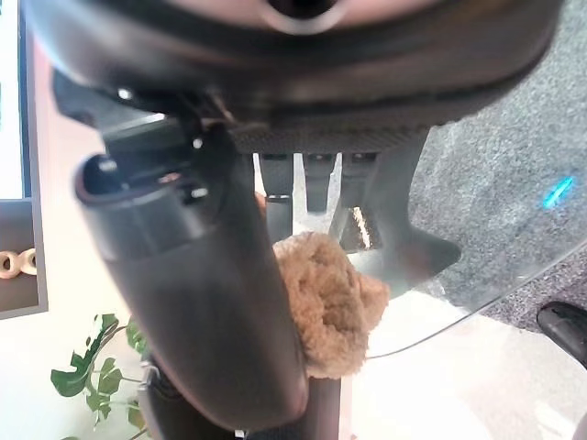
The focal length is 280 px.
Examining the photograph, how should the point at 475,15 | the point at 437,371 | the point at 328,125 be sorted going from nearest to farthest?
1. the point at 475,15
2. the point at 328,125
3. the point at 437,371

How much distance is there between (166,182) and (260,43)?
2.9 centimetres

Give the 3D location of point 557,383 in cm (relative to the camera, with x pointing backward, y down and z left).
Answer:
(-48.3, 27.8, -47.3)

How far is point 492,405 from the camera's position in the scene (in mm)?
573

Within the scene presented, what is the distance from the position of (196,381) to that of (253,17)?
0.095m

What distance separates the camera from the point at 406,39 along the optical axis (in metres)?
0.042

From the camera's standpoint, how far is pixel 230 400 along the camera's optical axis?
0.309 feet

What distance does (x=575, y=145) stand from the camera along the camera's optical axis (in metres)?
0.432

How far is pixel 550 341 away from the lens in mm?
486

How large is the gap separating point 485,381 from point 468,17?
755 mm

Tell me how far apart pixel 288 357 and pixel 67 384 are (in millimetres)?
1214

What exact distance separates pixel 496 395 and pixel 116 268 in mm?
762

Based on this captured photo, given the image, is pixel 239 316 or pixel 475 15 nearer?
pixel 475 15

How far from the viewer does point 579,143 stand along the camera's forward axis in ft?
1.404

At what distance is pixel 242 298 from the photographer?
0.074 m

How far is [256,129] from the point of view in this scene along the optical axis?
0.061 meters

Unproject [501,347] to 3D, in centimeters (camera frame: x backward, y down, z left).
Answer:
(-55.4, 24.1, -42.1)

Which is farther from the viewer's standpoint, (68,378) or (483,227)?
(68,378)

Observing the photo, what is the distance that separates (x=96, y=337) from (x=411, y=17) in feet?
4.285

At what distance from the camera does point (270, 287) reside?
0.080 m

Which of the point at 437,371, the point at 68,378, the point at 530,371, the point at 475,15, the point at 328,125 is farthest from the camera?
the point at 68,378

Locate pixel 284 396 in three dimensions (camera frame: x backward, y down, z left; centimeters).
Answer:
(-10.1, 6.1, 0.2)

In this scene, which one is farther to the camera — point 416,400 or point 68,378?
point 68,378
